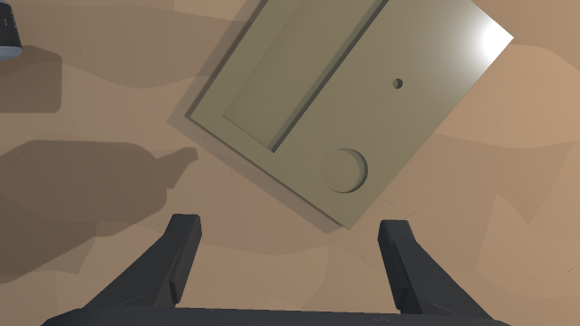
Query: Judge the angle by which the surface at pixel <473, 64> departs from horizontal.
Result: 0°
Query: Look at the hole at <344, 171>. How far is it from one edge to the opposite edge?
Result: 0.03 m
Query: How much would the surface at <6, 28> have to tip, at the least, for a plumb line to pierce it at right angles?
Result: 83°
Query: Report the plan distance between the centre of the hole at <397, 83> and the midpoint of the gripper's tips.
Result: 0.08 m
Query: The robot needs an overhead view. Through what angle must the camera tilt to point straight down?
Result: 15°
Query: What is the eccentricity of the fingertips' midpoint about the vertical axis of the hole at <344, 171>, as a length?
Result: 0.04 m
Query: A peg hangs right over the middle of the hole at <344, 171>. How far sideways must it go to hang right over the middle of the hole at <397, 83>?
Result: 0.07 m
